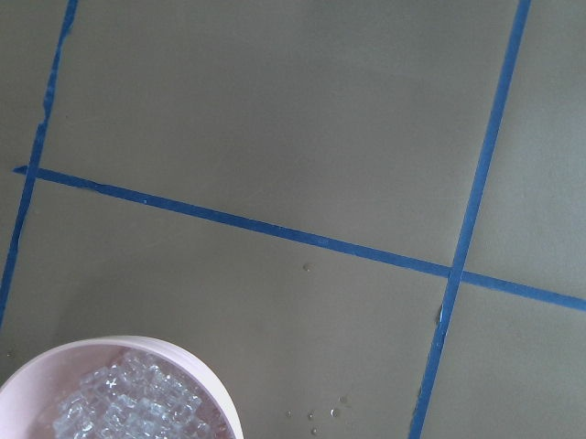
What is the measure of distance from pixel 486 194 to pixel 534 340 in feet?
0.446

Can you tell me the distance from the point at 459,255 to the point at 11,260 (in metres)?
0.416

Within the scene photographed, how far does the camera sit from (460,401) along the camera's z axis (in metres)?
0.377

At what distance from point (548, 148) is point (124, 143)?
15.00 inches

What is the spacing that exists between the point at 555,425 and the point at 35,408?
44.5 centimetres

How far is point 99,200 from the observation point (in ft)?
1.296

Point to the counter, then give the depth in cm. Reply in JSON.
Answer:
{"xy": [274, 111], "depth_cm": 38.4}

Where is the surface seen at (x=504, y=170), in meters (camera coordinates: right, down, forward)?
(0.185, -0.042, 0.373)

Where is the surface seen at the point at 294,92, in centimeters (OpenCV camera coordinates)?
(0.0, -11.4, 38.3)

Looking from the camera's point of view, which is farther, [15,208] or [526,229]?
[15,208]

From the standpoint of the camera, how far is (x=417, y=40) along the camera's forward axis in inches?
14.79

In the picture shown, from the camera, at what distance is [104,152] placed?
394 millimetres

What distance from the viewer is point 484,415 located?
0.376 meters

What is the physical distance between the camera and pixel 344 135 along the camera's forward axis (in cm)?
38.1

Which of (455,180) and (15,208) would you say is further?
(15,208)

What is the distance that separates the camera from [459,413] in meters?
0.377

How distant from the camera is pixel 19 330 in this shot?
40.2cm
